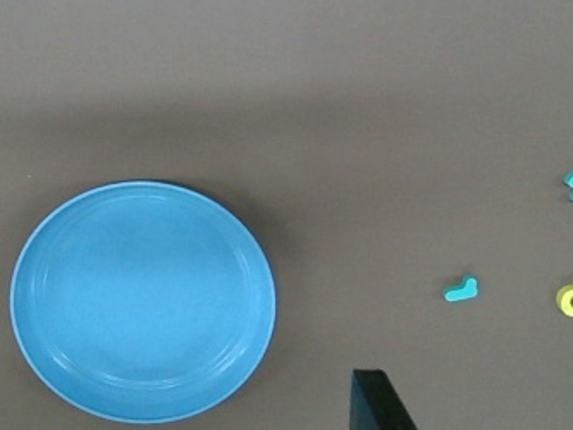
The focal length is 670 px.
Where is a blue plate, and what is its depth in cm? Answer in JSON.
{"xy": [145, 298], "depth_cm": 51.5}
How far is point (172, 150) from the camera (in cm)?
49.6
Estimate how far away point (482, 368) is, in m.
0.538
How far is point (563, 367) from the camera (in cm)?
53.8
